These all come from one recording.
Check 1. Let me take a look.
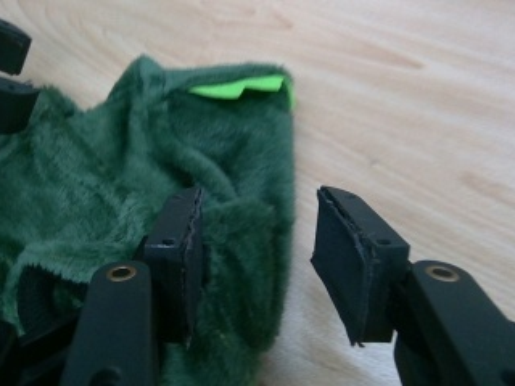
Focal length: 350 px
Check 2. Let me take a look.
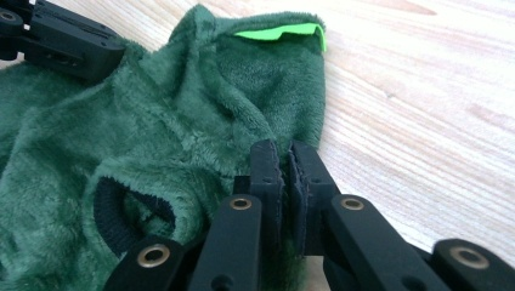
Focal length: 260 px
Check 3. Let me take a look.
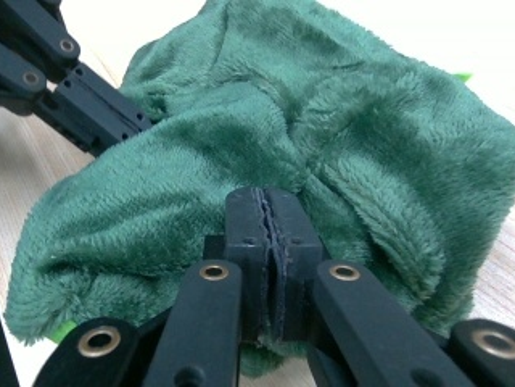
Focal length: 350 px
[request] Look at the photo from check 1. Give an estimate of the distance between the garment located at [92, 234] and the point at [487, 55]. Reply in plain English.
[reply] It's about 0.198 metres.
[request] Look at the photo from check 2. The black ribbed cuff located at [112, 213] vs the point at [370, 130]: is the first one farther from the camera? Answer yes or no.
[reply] No.
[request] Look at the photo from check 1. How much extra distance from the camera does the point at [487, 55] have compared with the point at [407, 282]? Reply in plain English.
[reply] About 0.105 metres further away.
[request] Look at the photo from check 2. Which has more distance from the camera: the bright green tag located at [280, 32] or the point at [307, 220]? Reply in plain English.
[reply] Looks like the bright green tag located at [280, 32].
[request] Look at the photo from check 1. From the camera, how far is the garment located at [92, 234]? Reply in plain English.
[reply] Close to 0.126 metres.
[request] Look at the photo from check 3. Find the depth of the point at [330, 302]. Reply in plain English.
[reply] Estimated at 0.064 metres.
